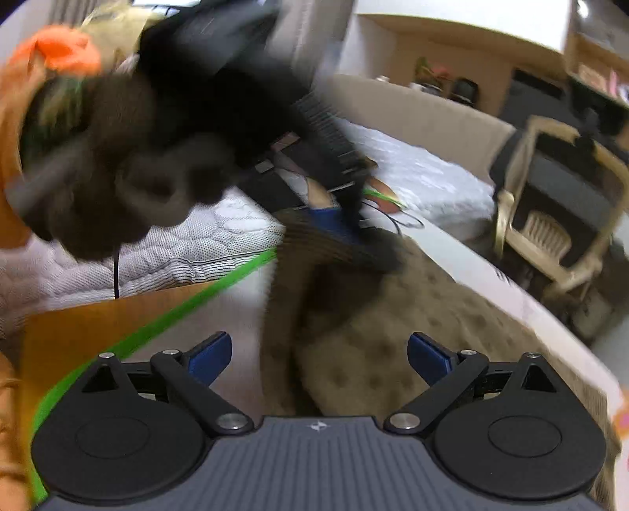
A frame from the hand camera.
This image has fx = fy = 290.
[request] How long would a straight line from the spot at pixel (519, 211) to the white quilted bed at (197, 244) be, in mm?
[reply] 1085
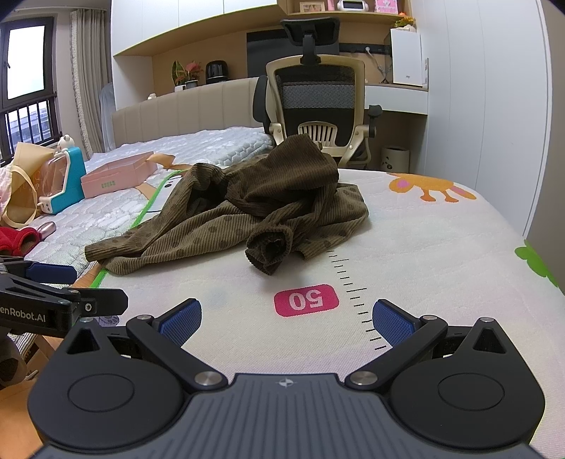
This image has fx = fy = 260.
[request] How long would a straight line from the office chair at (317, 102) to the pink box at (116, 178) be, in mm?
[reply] 951
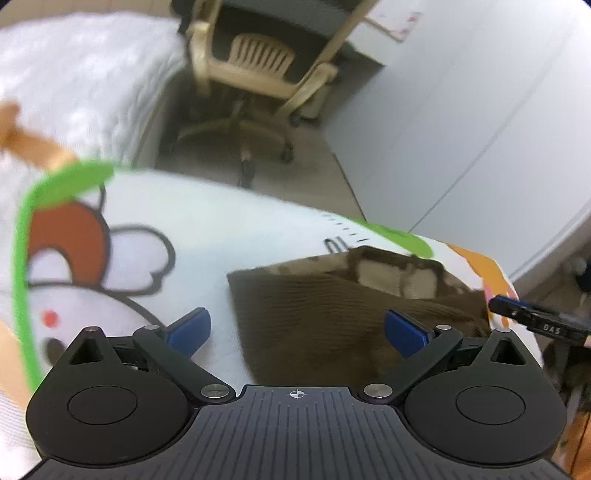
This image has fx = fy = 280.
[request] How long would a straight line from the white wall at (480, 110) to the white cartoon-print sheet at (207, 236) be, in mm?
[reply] 978
